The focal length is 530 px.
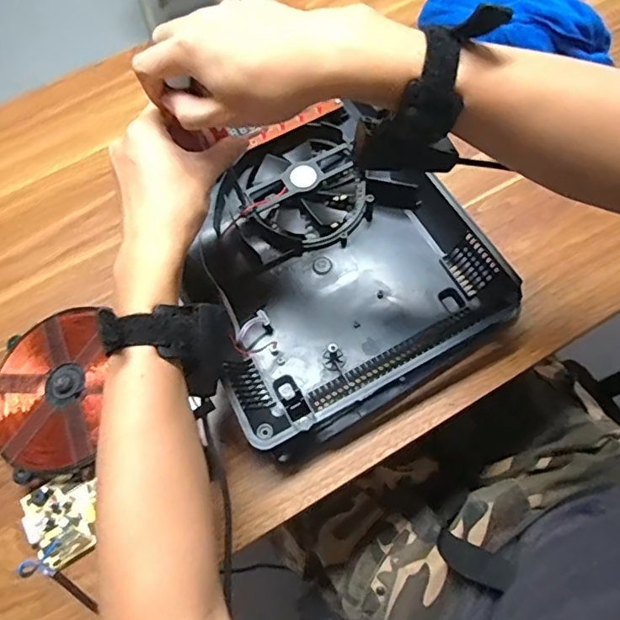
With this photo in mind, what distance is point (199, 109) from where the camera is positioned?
13.79 inches

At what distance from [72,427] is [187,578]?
23.6 centimetres

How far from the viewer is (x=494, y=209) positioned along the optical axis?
547 millimetres

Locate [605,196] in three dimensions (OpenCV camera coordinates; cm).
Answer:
(18.9, -7.3, 33.8)

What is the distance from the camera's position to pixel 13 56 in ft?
7.11

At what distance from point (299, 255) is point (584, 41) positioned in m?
0.39

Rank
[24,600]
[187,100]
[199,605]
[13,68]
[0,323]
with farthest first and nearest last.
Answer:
[13,68] > [0,323] > [24,600] > [187,100] > [199,605]

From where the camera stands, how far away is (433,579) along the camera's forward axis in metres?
0.54

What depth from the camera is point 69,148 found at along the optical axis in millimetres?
637

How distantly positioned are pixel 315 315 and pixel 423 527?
11.32 inches

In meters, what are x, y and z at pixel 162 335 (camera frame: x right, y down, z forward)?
(-0.093, 0.016, 0.330)

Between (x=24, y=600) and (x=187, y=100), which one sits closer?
(x=187, y=100)

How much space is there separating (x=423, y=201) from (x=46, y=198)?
1.381 ft

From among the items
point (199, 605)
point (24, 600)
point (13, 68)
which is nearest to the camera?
point (199, 605)

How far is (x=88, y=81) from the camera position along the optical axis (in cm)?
68.7

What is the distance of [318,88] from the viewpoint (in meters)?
0.31

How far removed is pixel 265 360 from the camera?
0.49 meters

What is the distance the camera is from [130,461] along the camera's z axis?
0.30 metres

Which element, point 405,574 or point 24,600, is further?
point 405,574

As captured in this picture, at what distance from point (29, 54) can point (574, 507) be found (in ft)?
8.23

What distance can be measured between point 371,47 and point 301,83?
1.77 inches

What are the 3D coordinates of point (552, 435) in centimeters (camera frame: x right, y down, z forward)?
(27.8, 14.4, 60.5)
